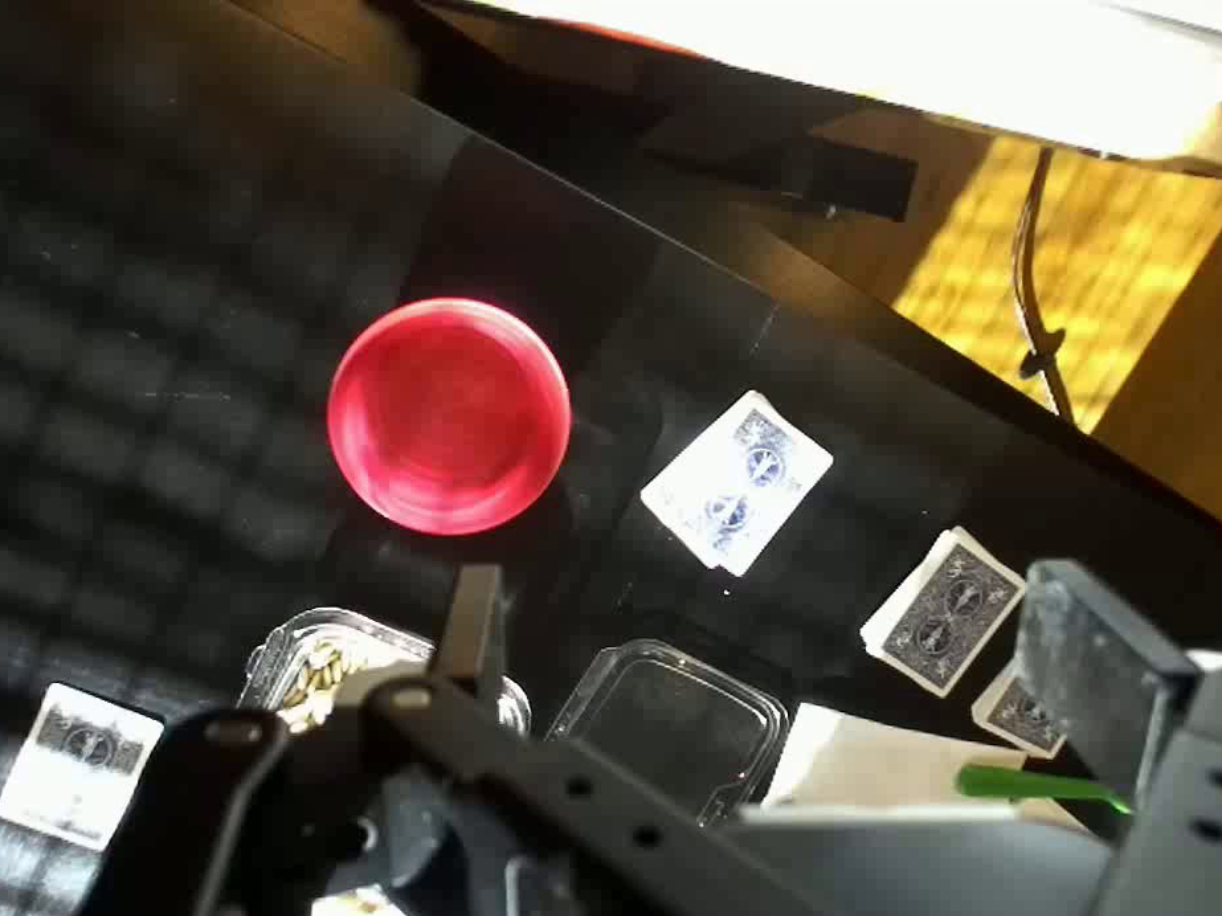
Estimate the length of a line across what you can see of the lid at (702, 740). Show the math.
Physical size ≈ 13.6 cm
Edge pixels: (584, 675), (767, 776)
Size in pixels = √((767 − 584)² + (776 − 675)²) = 209 px
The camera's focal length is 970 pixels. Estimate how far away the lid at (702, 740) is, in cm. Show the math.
Distance from the camera = focal length × physical size / size in pixels = 970 × 13.6 / 209 = 63.1 cm
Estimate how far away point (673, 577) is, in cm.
57.5
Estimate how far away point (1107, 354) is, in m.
1.370
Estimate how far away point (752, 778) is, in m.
0.610
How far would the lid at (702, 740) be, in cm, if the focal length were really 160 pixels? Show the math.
Distance from the camera = focal length × physical size / size in pixels = 160 × 13.6 / 209 = 10.4 cm
